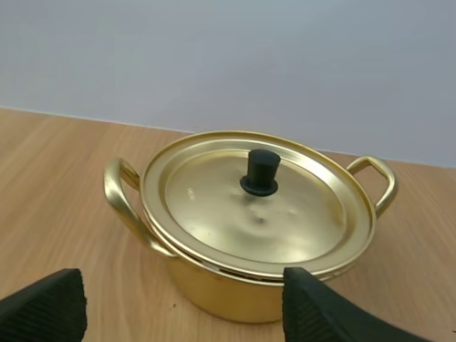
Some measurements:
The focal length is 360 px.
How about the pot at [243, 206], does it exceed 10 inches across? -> No
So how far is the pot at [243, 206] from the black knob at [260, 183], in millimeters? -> 22 millimeters
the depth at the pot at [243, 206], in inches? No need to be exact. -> 9 inches
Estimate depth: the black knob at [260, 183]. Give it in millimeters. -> 244 millimeters
